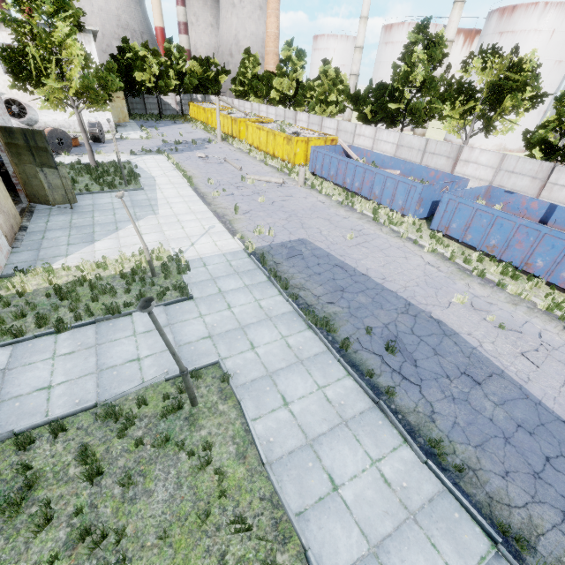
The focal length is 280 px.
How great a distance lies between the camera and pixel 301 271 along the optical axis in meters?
12.0

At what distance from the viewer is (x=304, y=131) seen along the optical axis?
93.3 feet

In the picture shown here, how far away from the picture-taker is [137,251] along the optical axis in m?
12.5

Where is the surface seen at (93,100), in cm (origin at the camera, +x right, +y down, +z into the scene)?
(-1330, -1281, 1984)

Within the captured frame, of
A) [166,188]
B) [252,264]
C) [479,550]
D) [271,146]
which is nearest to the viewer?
[479,550]

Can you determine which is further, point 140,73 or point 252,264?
point 140,73

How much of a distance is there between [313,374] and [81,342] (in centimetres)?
671

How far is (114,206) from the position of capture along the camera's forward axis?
16.5m

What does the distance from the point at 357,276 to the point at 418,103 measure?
25.4 m

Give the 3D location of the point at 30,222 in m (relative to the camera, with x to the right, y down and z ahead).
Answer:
(-12.62, -3.03, 14.14)

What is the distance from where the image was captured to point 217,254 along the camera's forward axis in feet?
41.7

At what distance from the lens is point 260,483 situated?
18.2ft

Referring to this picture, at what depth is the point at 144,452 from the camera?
231 inches

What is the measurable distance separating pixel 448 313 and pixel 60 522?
38.1ft

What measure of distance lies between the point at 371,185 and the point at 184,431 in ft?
60.8

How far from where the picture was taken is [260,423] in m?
6.54

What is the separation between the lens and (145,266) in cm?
1157

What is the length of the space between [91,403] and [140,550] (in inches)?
127

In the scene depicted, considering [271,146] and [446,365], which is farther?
[271,146]

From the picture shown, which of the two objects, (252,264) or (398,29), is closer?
(252,264)

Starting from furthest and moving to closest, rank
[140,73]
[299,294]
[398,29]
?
[398,29] > [140,73] > [299,294]

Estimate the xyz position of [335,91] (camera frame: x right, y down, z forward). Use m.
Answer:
(6.36, -22.75, 33.62)

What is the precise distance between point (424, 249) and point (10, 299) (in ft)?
56.7
